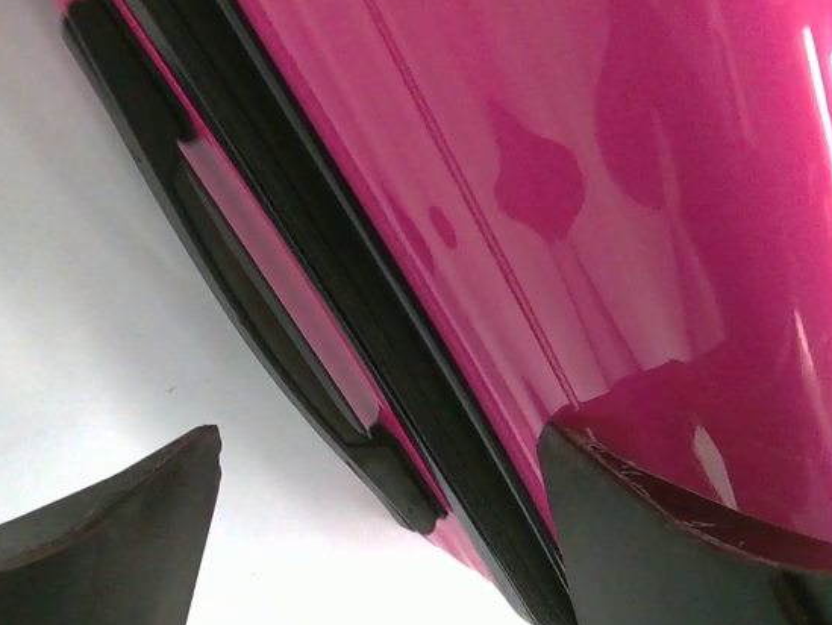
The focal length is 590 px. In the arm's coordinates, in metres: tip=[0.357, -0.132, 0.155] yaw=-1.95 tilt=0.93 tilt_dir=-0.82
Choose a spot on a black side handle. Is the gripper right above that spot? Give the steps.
Black side handle: at (278, 337)
Where the gripper would land: (232, 378)
Gap right in the image ≈ 0.000 m
Gap up in the image ≈ 0.021 m
Image right, in the arm's axes = (cos(yaw), sin(yaw)) = (cos(-1.95), sin(-1.95)) = (-0.370, -0.929)
Image up, in the arm's axes = (-sin(yaw), cos(yaw)) = (0.929, -0.370)
Move = gap right · image right + gap up · image up = 0.000 · (-0.370, -0.929) + 0.021 · (0.929, -0.370) = (0.020, -0.008) m
New position = tip + move = (0.357, -0.132) + (0.020, -0.008) = (0.377, -0.140) m
Distance to move = √(0.020² + (-0.008)²) = 0.022 m
Lined up (within 0.02 m)? 0.022 ≥ 0.02, so no
